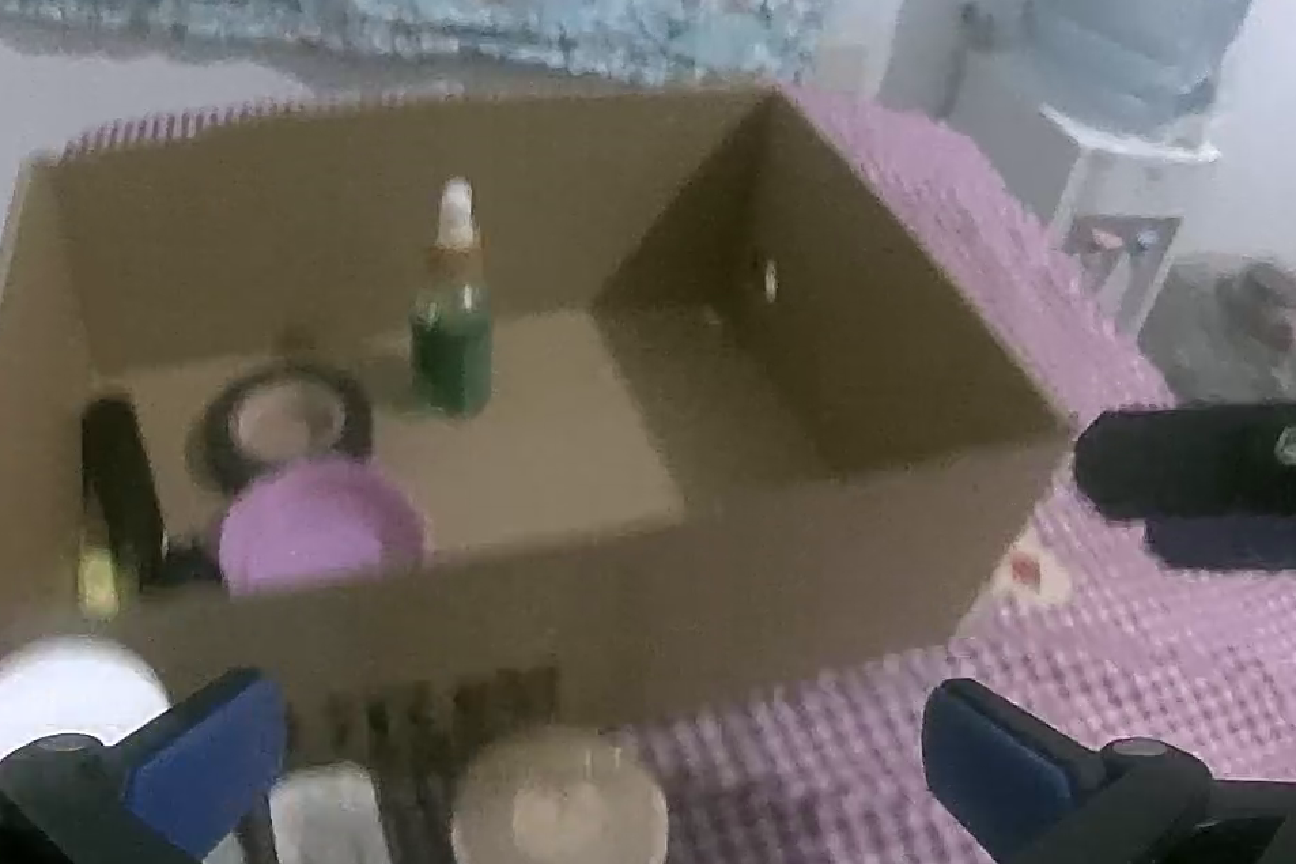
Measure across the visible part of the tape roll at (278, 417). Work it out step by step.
Physical size: about 6.6 cm
Opposite edges: (204, 443), (369, 400)
Size in the image = sqrt((369 - 204)^2 + (443 - 400)^2) = 171 px
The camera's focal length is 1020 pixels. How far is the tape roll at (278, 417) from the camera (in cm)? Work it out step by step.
Depth = focal length * physical size / size in the image = 1020 * 6.6 / 171 = 39.4 cm
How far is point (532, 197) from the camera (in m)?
0.414
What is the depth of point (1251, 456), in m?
0.127
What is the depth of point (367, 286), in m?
0.417
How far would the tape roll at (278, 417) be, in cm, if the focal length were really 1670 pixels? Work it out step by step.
Depth = focal length * physical size / size in the image = 1670 * 6.6 / 171 = 64.5 cm
